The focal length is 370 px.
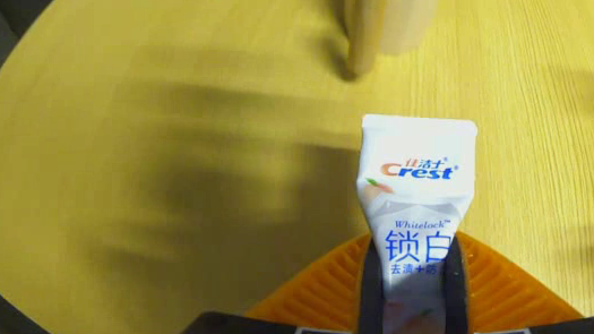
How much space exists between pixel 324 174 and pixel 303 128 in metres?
0.04

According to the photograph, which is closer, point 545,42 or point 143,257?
point 143,257

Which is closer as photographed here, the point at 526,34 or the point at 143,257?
the point at 143,257

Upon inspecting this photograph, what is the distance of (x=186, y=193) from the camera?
9.73 inches

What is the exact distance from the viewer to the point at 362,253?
0.441 ft

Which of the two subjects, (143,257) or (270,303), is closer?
(270,303)

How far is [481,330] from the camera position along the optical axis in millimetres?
82

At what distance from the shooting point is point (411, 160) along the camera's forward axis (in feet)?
0.43

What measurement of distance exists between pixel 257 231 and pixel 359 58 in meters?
0.15

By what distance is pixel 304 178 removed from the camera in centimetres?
24.5

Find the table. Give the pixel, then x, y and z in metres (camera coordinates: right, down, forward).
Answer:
(171, 118), at (-0.099, -0.036, 0.271)

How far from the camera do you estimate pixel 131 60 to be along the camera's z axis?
0.30 m

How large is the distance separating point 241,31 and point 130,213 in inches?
7.71

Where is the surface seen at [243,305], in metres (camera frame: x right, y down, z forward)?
(-0.040, 0.100, 0.216)

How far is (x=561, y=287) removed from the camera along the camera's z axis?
191 mm

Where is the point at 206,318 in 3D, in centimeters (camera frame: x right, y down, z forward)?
(-2.9, 4.9, 9.2)

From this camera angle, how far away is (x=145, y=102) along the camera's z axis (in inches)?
10.94

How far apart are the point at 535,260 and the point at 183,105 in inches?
11.19
